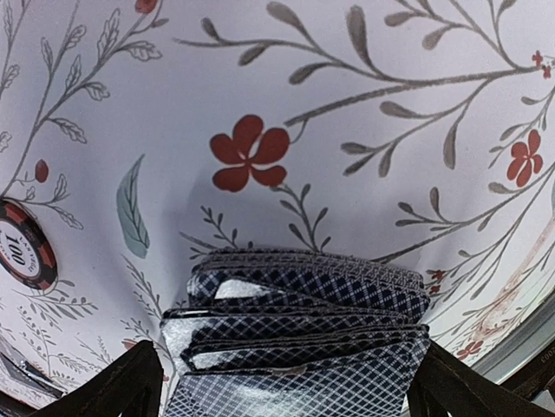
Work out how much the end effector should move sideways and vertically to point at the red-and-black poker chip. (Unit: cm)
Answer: 9.4 to the left; 3.6 up
